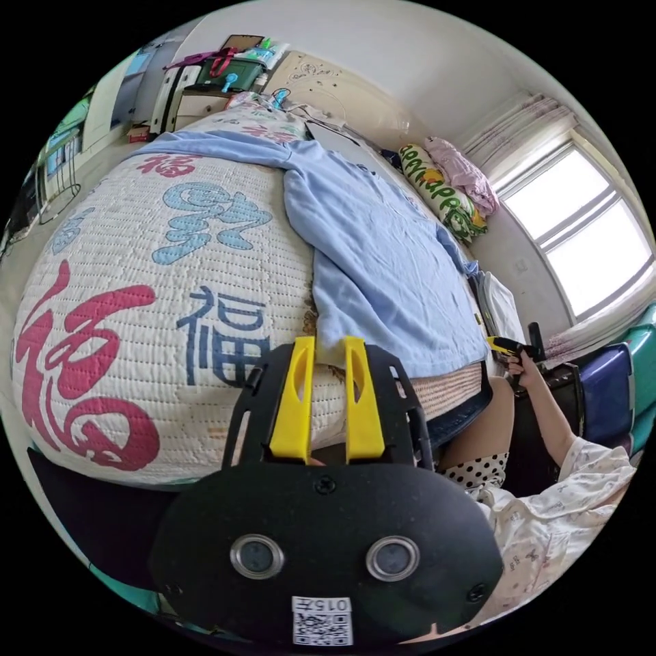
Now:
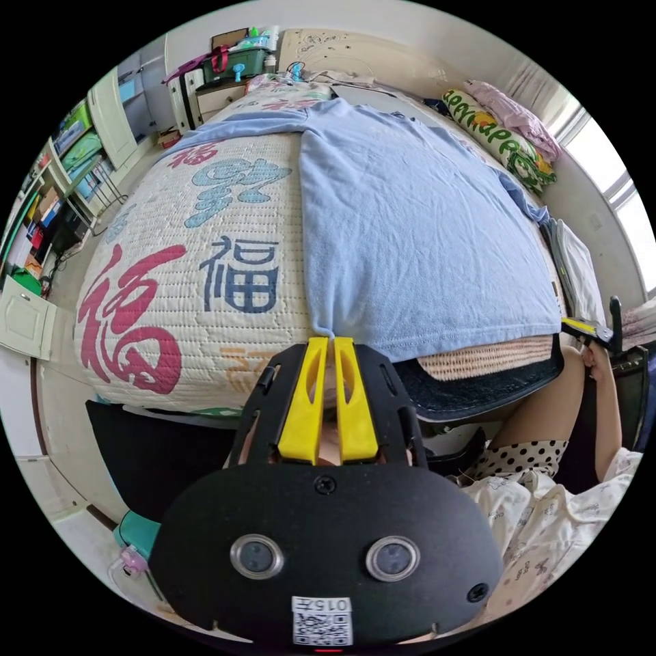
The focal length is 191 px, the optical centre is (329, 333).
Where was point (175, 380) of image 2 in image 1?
[150, 460]
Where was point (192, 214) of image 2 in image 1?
[161, 245]
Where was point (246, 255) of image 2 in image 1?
[232, 316]
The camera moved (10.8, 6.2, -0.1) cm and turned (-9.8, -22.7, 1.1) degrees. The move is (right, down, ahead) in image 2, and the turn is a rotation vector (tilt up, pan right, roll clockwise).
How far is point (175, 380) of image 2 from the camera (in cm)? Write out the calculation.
Same point in image 1: (150, 460)
Lens distortion: too large to triangulate
Estimated depth: about 26.7 cm
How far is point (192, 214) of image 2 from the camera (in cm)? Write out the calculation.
Same point in image 1: (161, 245)
Lens distortion: too large to triangulate
Estimated depth: about 30.0 cm
